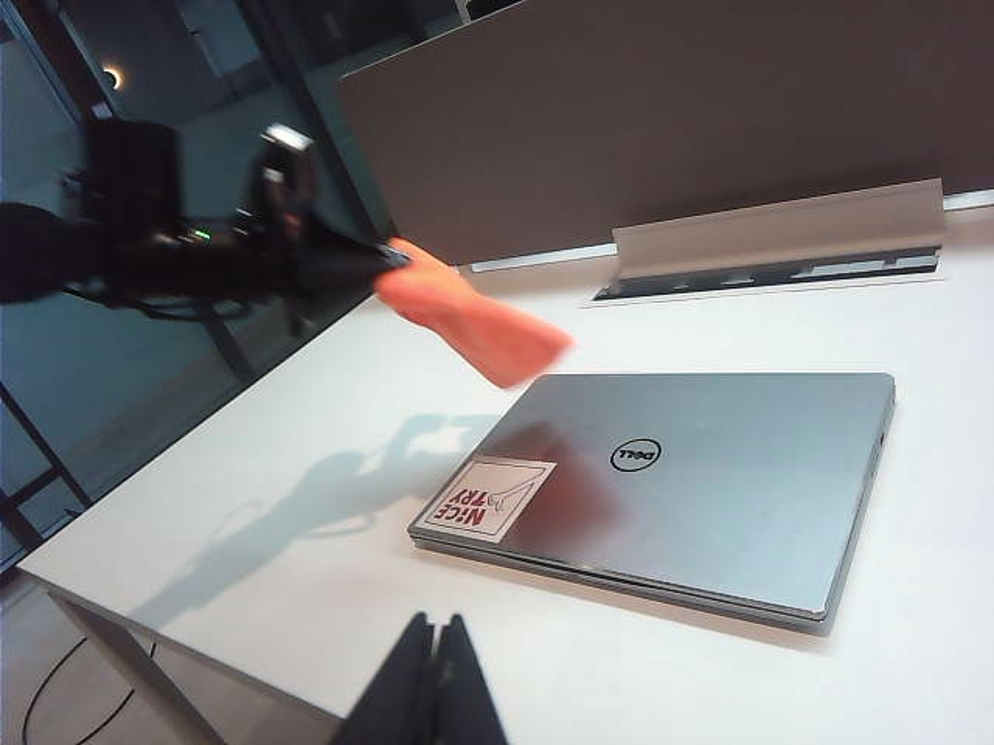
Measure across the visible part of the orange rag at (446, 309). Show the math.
True span ≈ 14.3 cm
Endpoints: (384, 273), (545, 367)
Span in pixels = √((545 - 384)² + (367 - 273)²) = 186 px
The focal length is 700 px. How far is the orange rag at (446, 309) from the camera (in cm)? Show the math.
Distance = focal length × true span / span in pixels = 700 × 14.3 / 186 = 53.8 cm
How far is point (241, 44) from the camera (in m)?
3.182
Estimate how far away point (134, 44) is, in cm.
282.0
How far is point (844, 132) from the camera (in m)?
0.750
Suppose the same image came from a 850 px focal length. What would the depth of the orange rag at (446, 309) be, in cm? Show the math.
Distance = focal length × true span / span in pixels = 850 × 14.3 / 186 = 65.3 cm
